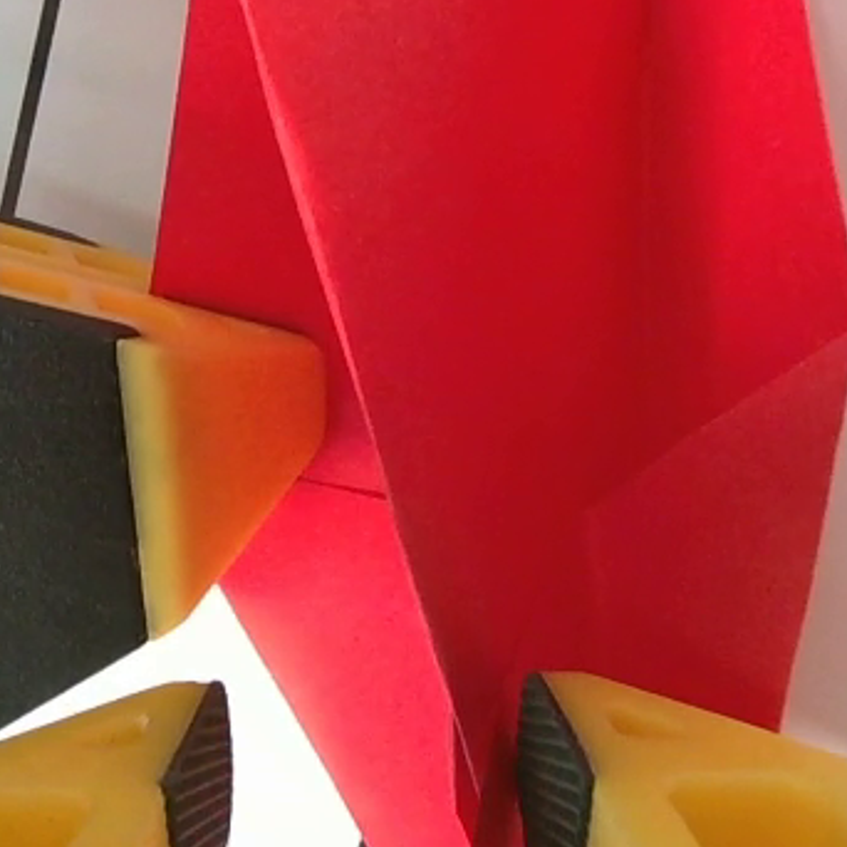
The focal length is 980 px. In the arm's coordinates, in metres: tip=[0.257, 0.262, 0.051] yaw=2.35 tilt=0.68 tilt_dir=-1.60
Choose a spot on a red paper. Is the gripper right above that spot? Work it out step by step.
Red paper: pixel (499, 144)
Where the gripper would land: (420, 698)
Offset right in the picture ≈ 0.008 m
Offset up in the picture ≈ 0.057 m
Picture right, in the arm's axes = (cos(yaw), sin(yaw)) = (cos(2.35), sin(2.35)) = (-0.703, 0.711)
Picture up, in the arm's axes = (-sin(yaw), cos(yaw)) = (-0.711, -0.703)
Move = offset right × picture right + offset up × picture up = 0.008 × (-0.703, 0.711) + 0.057 × (-0.711, -0.703) = (-0.046, -0.034) m
Goal = tip + move = (0.257, 0.262) + (-0.046, -0.034) = (0.211, 0.228) m
Distance to move = √((-0.046)² + (-0.034)²) = 0.057 m
Lined up (within 0.02 m)? 0.057 ≥ 0.02, so no
